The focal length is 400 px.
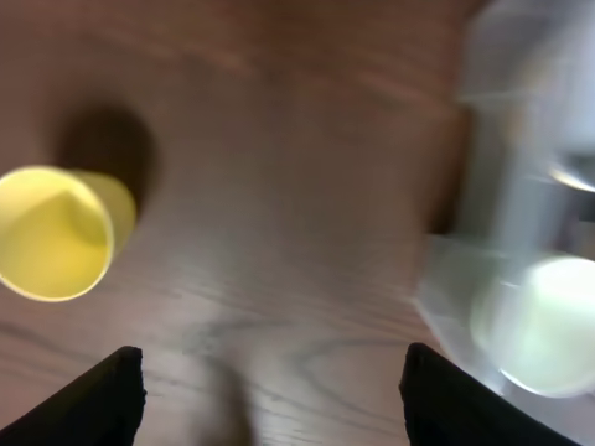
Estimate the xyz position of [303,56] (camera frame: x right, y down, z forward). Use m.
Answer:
(0.004, -0.123, 0.299)

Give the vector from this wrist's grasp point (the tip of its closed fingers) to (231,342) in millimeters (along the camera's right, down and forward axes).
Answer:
(-47, 66, 237)

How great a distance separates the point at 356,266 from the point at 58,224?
0.231m

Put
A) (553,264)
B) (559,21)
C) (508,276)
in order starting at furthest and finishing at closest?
(559,21) → (553,264) → (508,276)

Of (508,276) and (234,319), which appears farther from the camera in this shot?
(234,319)

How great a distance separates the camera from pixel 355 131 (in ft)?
1.027

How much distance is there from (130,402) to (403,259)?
10.60 inches

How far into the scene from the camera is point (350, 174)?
0.318 meters

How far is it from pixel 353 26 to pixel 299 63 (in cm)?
4.8

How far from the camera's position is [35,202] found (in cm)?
25.6

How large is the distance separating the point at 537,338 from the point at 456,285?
0.060 metres

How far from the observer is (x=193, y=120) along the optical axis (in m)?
0.298

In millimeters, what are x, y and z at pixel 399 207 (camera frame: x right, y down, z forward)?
(80, -12, 327)

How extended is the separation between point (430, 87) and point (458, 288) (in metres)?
0.151

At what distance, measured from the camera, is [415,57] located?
12.14 inches

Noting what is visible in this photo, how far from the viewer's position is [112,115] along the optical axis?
29.0cm

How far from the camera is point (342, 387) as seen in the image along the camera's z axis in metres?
0.350

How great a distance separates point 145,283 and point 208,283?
0.051 meters

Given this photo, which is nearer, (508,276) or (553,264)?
(508,276)

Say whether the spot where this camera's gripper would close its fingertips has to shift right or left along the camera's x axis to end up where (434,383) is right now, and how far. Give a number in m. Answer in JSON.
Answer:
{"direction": "right", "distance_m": 0.035}

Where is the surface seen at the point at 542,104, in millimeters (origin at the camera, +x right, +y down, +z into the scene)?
(110, -54, 190)

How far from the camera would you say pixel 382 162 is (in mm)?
320

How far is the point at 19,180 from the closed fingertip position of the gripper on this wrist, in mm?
206

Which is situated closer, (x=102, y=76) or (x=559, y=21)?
(x=102, y=76)

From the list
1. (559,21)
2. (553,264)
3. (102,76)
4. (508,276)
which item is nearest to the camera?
(508,276)

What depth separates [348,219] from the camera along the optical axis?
0.325 metres

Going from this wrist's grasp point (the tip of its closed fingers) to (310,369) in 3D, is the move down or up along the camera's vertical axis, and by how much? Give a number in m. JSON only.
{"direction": "down", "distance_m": 0.091}
